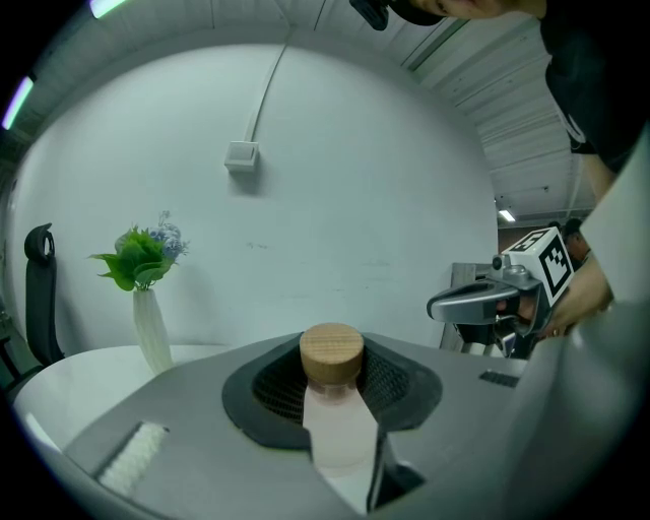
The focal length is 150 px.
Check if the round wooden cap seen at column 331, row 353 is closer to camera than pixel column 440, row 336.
yes
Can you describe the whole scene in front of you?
A container with a round wooden top is between the dark gripper pads in front, and a white table with a vase of flowers stands to the left. Behind them is a plain white wall with a small box and a cable running up it. On the right, a person in dark clothing is near a device with a black-and-white marker cube.
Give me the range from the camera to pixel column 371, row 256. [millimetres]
540
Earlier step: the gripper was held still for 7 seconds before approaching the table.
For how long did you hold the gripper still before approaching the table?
I held the gripper still for 7 seconds.
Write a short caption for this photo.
Gripper at a wooden-topped container near a flower vase
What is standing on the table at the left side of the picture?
It is a white vase holding green leaves and bluish flowers.
